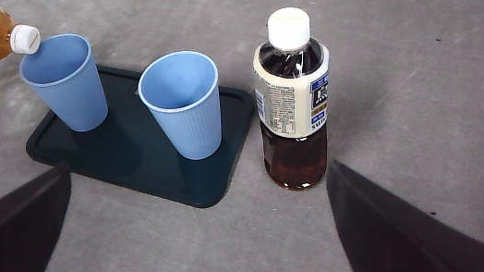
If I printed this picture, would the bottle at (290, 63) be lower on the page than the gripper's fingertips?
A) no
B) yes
A
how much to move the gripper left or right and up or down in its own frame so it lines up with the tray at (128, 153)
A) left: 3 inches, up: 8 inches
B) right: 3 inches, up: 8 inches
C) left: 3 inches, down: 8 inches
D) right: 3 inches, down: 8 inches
C
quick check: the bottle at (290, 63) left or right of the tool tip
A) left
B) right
B
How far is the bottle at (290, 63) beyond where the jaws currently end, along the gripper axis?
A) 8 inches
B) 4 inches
A
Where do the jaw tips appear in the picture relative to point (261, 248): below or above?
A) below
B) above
B
